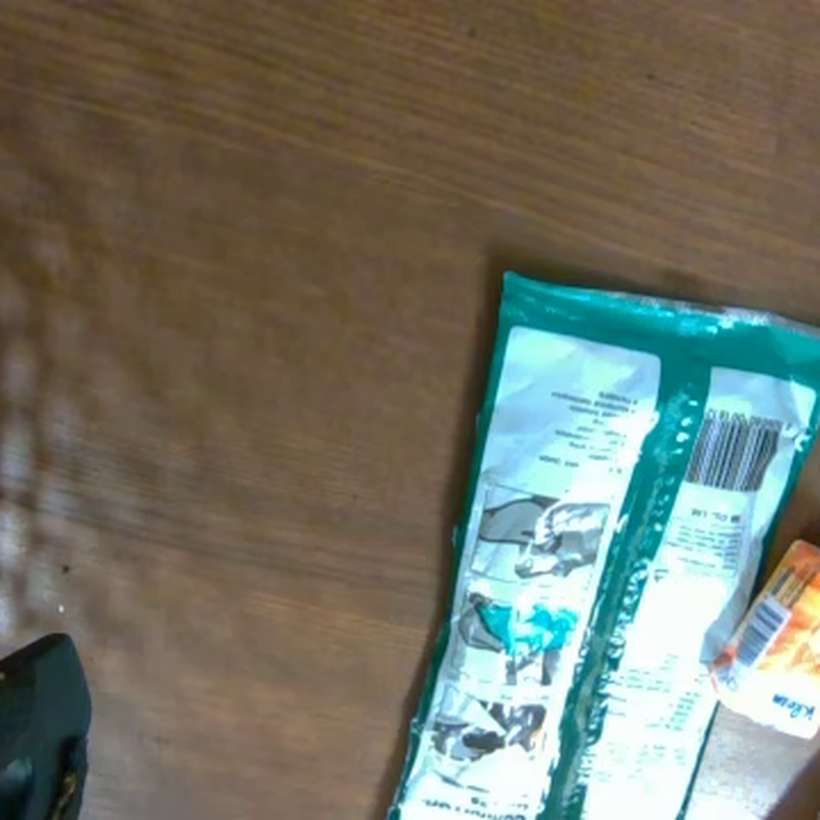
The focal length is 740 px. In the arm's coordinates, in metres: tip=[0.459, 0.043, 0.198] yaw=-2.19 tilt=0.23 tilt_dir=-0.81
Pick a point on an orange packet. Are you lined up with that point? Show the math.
Orange packet: pixel (805, 645)
Spot straight below the gripper: (441, 382)
Error right in the picture ≈ 0.147 m
Error up in the picture ≈ -0.103 m
Picture right, in the arm's axes = (cos(yaw), sin(yaw)) = (cos(-2.19), sin(-2.19)) = (-0.580, -0.814)
Picture up, in the arm's axes = (-sin(yaw), cos(yaw)) = (0.814, -0.580)
Move = error right * picture right + error up * picture up = 0.147 * (-0.580, -0.814) + (-0.103) * (0.814, -0.580) = (-0.169, -0.060) m
New position = tip + move = (0.459, 0.043) + (-0.169, -0.060) = (0.290, -0.017) m
Distance to move = sqrt((-0.169)^2 + (-0.060)^2) = 0.179 m
Lined up (within 0.02 m)? 0.179 >= 0.02, so no
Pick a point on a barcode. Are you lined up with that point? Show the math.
Barcode: pixel (739, 443)
Spot straight below the gripper: (441, 382)
Error right in the picture ≈ 0.117 m
Error up in the picture ≈ -0.021 m
Picture right, in the arm's axes = (cos(yaw), sin(yaw)) = (cos(-2.19), sin(-2.19)) = (-0.580, -0.814)
Picture up, in the arm's axes = (-sin(yaw), cos(yaw)) = (0.814, -0.580)
Move = error right * picture right + error up * picture up = 0.117 * (-0.580, -0.814) + (-0.021) * (0.814, -0.580) = (-0.085, -0.083) m
New position = tip + move = (0.459, 0.043) + (-0.085, -0.083) = (0.374, -0.040) m
Distance to move = sqrt((-0.085)^2 + (-0.083)^2) = 0.119 m
Lined up (within 0.02 m)? 0.119 >= 0.02, so no
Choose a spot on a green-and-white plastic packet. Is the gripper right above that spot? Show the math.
Green-and-white plastic packet: pixel (657, 399)
Spot straight below the gripper: (441, 382)
Error right in the picture ≈ 0.082 m
Error up in the picture ≈ -0.003 m
Picture right, in the arm's axes = (cos(yaw), sin(yaw)) = (cos(-2.19), sin(-2.19)) = (-0.580, -0.814)
Picture up, in the arm's axes = (-sin(yaw), cos(yaw)) = (0.814, -0.580)
Move = error right * picture right + error up * picture up = 0.082 * (-0.580, -0.814) + (-0.003) * (0.814, -0.580) = (-0.050, -0.065) m
New position = tip + move = (0.459, 0.043) + (-0.050, -0.065) = (0.409, -0.022) m
Distance to move = sqrt((-0.050)^2 + (-0.065)^2) = 0.082 m
Lined up (within 0.02 m)? 0.082 >= 0.02, so no
